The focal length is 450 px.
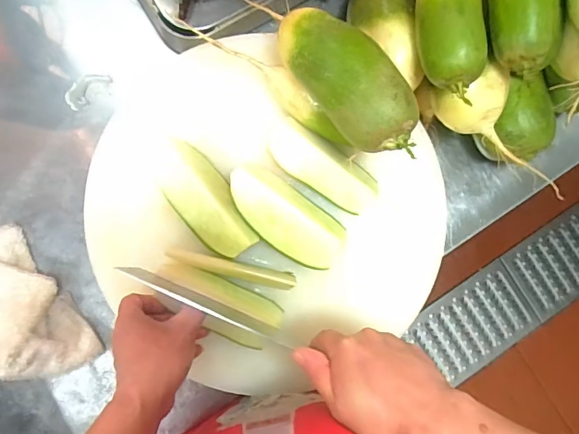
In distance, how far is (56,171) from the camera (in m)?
0.556

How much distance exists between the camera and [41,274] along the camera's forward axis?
20.31 inches

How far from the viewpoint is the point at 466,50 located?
42.4 centimetres

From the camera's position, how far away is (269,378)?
511mm

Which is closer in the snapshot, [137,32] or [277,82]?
[277,82]

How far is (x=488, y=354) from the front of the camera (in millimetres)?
1401

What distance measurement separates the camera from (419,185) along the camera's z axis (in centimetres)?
56.5

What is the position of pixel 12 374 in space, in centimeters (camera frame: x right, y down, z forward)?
(-28.6, 16.3, 47.0)

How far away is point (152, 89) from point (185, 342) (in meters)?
0.345

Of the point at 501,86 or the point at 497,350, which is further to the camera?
the point at 497,350

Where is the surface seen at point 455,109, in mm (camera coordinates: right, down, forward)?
(186, -120, 509)

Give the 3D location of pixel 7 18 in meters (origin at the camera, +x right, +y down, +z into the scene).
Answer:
(-0.353, -0.248, 0.568)

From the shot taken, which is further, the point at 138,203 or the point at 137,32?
the point at 137,32

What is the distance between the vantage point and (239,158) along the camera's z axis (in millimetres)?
532

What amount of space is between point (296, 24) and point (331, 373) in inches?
12.64

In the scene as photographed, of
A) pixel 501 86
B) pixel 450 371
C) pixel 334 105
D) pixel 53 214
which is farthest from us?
pixel 450 371

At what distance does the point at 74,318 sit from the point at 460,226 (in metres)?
0.500

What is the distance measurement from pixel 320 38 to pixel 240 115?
170 mm

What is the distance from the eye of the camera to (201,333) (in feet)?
1.650

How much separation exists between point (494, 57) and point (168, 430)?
0.560 metres

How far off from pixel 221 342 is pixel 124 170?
8.79 inches

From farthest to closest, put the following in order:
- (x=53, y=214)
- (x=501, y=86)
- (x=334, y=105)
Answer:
(x=53, y=214) → (x=501, y=86) → (x=334, y=105)

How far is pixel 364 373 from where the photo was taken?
0.363m
